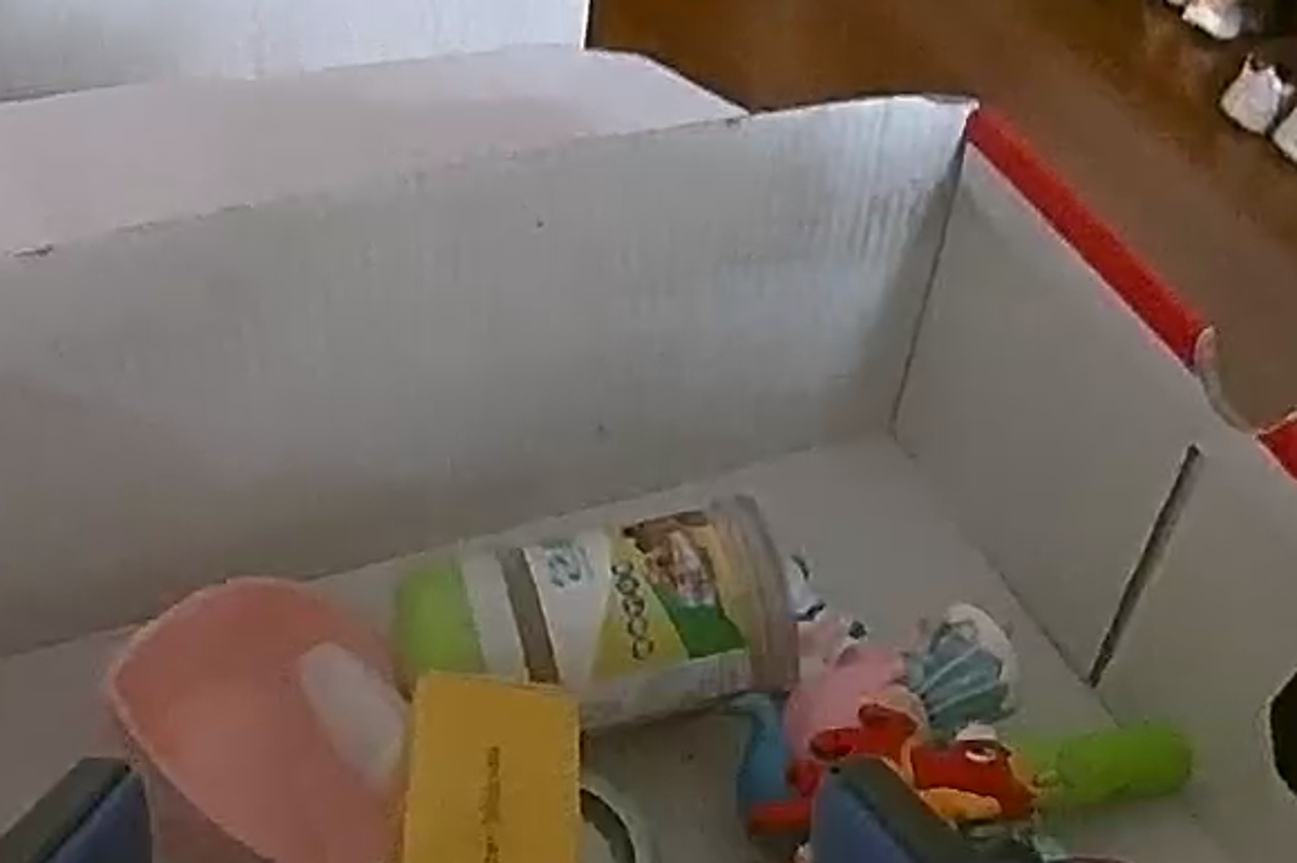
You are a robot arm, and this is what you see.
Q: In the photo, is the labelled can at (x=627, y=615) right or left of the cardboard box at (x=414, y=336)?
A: right
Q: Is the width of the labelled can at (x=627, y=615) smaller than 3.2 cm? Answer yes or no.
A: no
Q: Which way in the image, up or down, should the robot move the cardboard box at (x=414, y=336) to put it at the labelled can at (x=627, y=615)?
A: down
